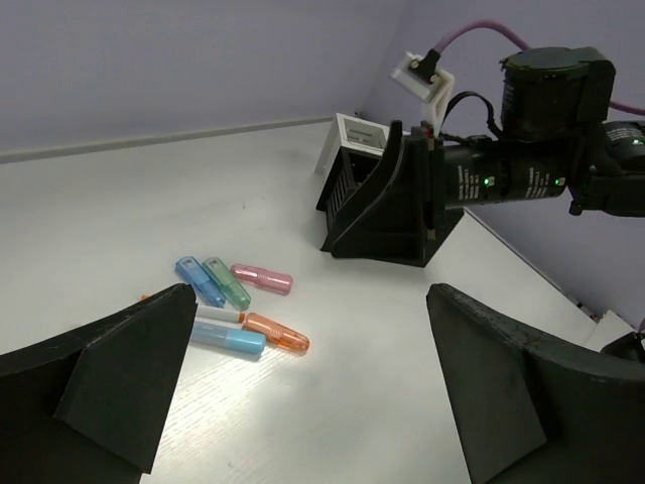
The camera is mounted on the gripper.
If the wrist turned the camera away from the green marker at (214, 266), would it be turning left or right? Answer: Right
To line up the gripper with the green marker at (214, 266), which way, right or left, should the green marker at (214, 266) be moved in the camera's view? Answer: Right
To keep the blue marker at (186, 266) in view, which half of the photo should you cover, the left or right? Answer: Right
